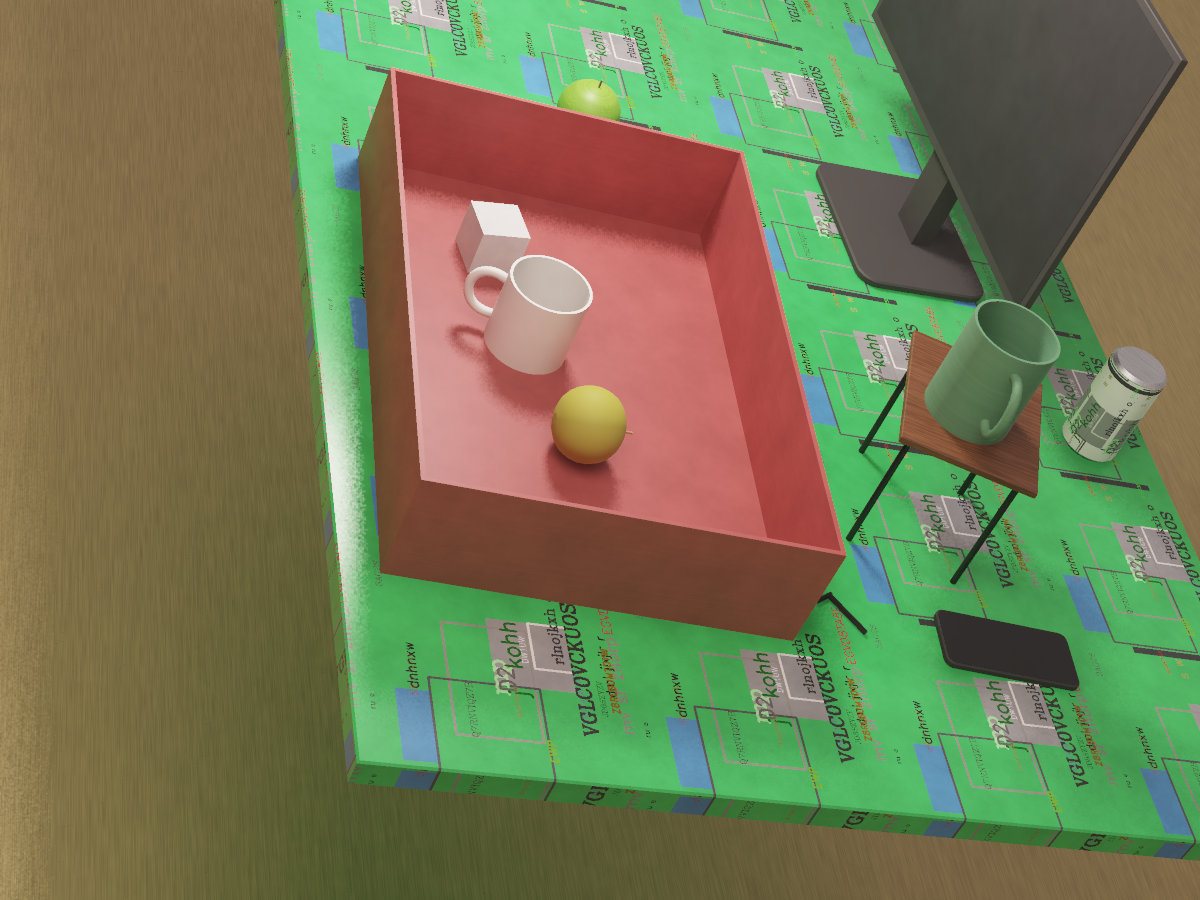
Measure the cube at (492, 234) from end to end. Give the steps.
True size ≈ 6.6 cm
Endpoints: (492, 266), (493, 203)
Size in pixels = sqrt((493 - 492)^2 + (266 - 203)^2) = 63 px
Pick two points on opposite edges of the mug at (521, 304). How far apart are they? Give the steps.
True size ≈ 11.4 cm
Endpoints: (497, 357), (544, 256)
Size in pixels = sqrt((544 - 497)^2 + (357 - 256)^2) = 111 px
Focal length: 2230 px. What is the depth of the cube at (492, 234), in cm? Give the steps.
Depth = focal length * true size / size in pixels = 2230 * 6.6 / 63 = 233.6 cm
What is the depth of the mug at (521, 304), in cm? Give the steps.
Depth = focal length * true size / size in pixels = 2230 * 11.4 / 111 = 229.0 cm
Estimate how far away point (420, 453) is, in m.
1.899
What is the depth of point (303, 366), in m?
3.187
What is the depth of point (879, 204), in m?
2.664
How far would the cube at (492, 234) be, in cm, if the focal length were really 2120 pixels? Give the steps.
Depth = focal length * true size / size in pixels = 2120 * 6.6 / 63 = 222.1 cm
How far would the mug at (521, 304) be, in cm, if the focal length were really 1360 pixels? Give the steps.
Depth = focal length * true size / size in pixels = 1360 * 11.4 / 111 = 139.7 cm
